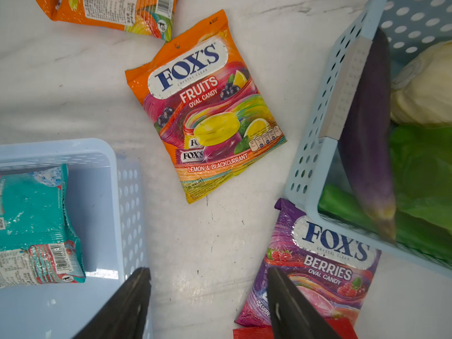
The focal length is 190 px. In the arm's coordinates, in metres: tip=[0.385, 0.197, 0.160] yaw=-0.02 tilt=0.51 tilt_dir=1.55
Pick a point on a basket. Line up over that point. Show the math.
Basket: pixel (49, 311)
Spot straight below the gripper: (208, 218)
Offset right in the image: about -0.196 m
Offset up in the image: about -0.108 m
Image right, in the arm's axes = (cos(yaw), sin(yaw)) = (cos(-0.02), sin(-0.02)) = (1.000, -0.020)
Image up, in the arm's axes = (-sin(yaw), cos(yaw)) = (0.020, 1.000)
Move = offset right * image right + offset up * image up = -0.196 * (1.000, -0.020) + (-0.108) * (0.020, 1.000) = (-0.198, -0.104) m
Goal = tip + move = (0.385, 0.197) + (-0.198, -0.104) = (0.187, 0.093) m
Length of the move = sqrt((-0.198)^2 + (-0.104)^2) = 0.224 m
Lined up before moving (within 0.02 m)? 0.224 >= 0.02, so no
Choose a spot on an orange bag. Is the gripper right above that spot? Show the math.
Orange bag: pixel (141, 17)
Spot straight below the gripper: (208, 218)
Offset right in the image: about -0.077 m
Offset up in the image: about 0.214 m
Image right, in the arm's axes = (cos(yaw), sin(yaw)) = (cos(-0.02), sin(-0.02)) = (1.000, -0.020)
Image up, in the arm's axes = (-sin(yaw), cos(yaw)) = (0.020, 1.000)
Move = offset right * image right + offset up * image up = -0.077 * (1.000, -0.020) + 0.214 * (0.020, 1.000) = (-0.073, 0.216) m
Goal = tip + move = (0.385, 0.197) + (-0.073, 0.216) = (0.312, 0.413) m
Length of the move = sqrt((-0.073)^2 + 0.216^2) = 0.228 m
Lined up (within 0.02 m)? 0.228 >= 0.02, so no
